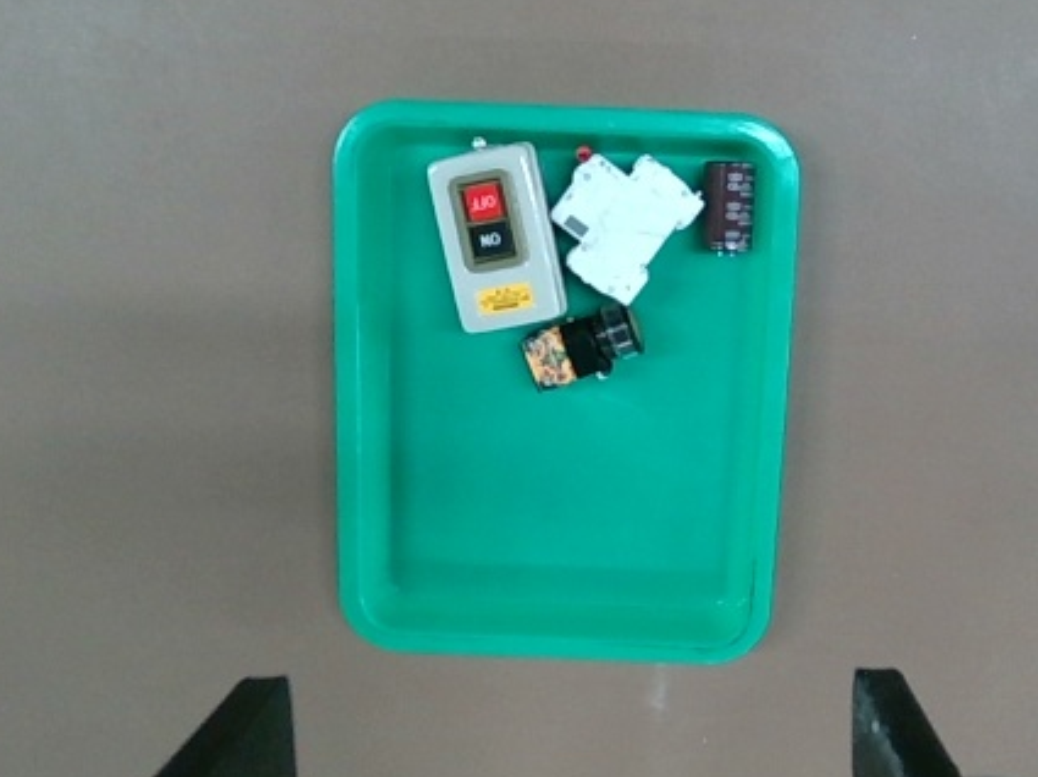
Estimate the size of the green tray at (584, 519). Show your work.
Physical size: about 33.1 cm
Edge pixels: (547, 654), (569, 109)
Size in pixels = sqrt((569 - 547)^2 + (654 - 109)^2) = 545 px
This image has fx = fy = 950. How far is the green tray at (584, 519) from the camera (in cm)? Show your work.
Depth = focal length * physical size / size in pixels = 950 * 33.1 / 545 = 57.7 cm
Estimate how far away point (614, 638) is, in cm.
59.0
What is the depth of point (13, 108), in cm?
55.1
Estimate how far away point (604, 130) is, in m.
0.533
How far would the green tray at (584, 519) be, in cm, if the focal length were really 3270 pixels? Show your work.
Depth = focal length * physical size / size in pixels = 3270 * 33.1 / 545 = 198.6 cm
